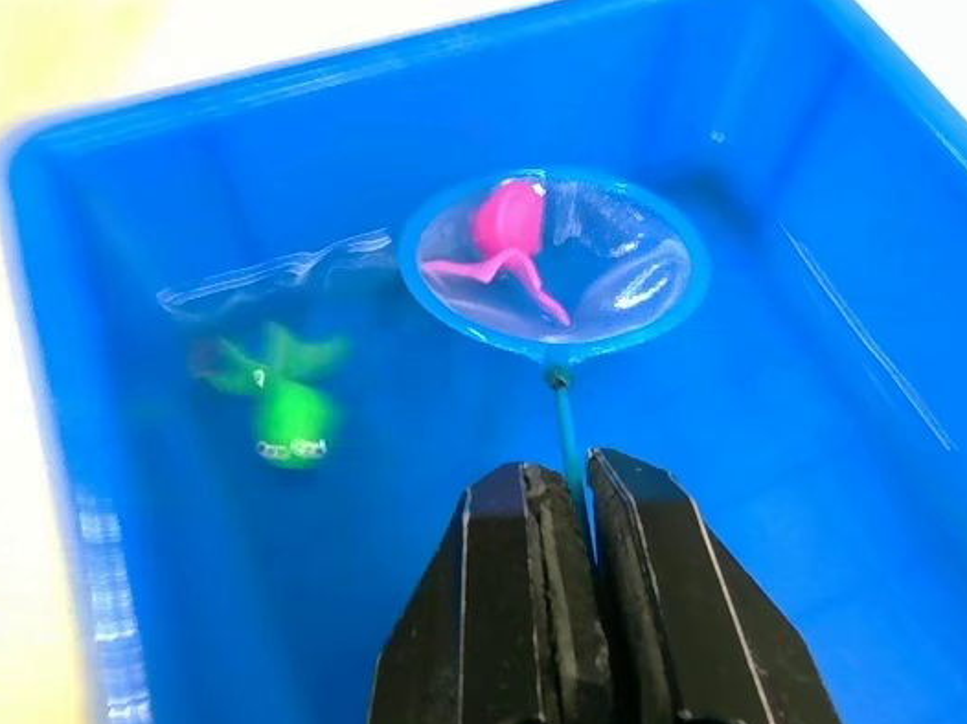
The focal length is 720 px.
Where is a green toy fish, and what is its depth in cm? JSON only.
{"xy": [298, 418], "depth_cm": 17.7}
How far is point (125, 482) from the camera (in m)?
0.12
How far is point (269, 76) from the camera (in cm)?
16.1
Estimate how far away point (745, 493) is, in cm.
17.9
